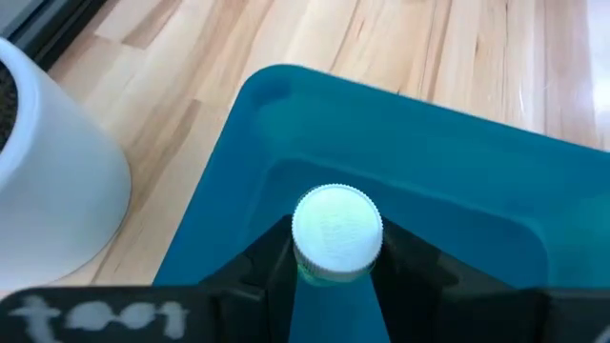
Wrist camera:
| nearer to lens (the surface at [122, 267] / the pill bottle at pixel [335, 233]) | The pill bottle at pixel [335, 233]. |
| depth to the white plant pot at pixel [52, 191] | 0.119 metres. |
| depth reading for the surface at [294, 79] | 0.130 metres. |
